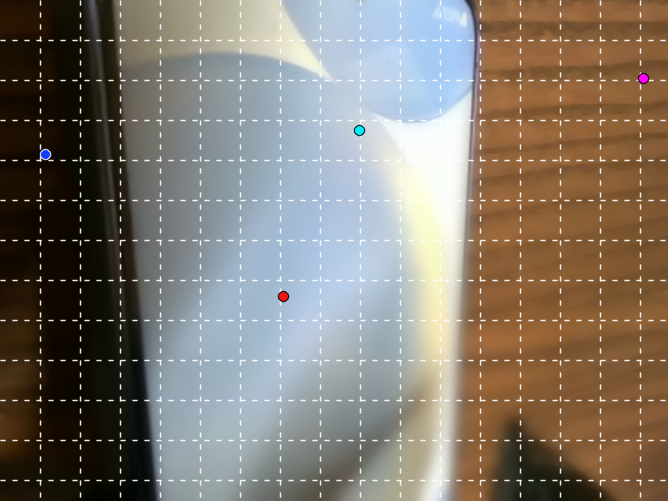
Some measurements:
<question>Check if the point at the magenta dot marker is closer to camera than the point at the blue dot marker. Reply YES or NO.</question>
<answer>NO</answer>
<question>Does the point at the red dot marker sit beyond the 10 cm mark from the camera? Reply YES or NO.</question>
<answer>NO</answer>
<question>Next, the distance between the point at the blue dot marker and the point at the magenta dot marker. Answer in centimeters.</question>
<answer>around 13 cm</answer>
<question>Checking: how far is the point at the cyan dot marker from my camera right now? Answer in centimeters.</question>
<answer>around 9 cm</answer>
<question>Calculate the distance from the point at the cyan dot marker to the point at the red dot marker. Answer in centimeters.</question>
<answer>around 3 cm</answer>
